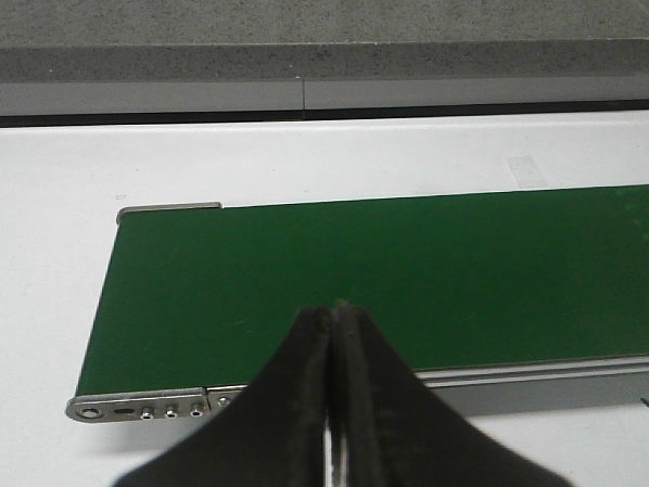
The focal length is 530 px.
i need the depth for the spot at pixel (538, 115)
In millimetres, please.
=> Estimated at 606 millimetres.
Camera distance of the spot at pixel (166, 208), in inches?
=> That's 16.3 inches.
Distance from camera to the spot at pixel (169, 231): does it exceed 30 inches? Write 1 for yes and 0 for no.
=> 0
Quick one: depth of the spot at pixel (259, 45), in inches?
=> Depth: 20.7 inches.
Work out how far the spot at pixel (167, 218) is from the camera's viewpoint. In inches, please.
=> 16.1 inches, roughly.
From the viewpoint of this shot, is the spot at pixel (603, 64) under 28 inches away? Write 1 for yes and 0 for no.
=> 1
